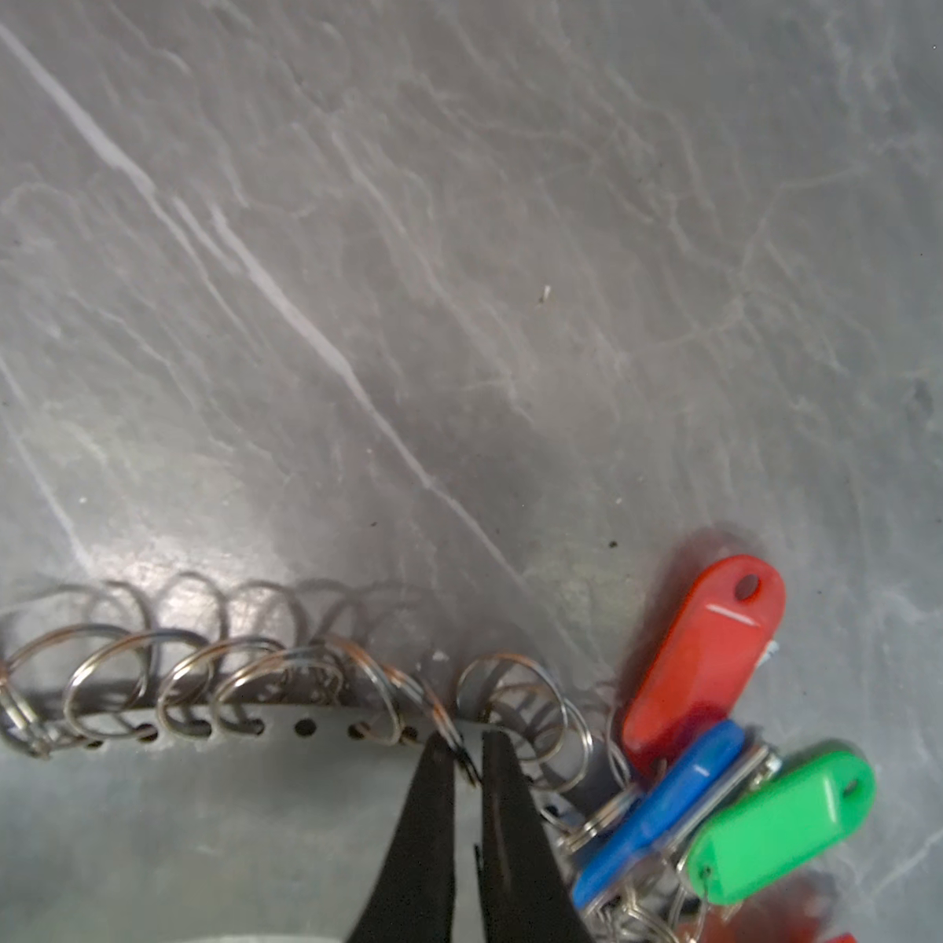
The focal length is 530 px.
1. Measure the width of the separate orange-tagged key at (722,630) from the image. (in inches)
roughly 0.8 in
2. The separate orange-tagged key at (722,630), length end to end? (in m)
roughly 0.050 m
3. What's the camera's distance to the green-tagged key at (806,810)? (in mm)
roughly 118 mm
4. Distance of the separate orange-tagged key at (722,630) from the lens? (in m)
roughly 0.110 m
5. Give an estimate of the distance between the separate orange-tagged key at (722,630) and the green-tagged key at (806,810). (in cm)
roughly 4.7 cm
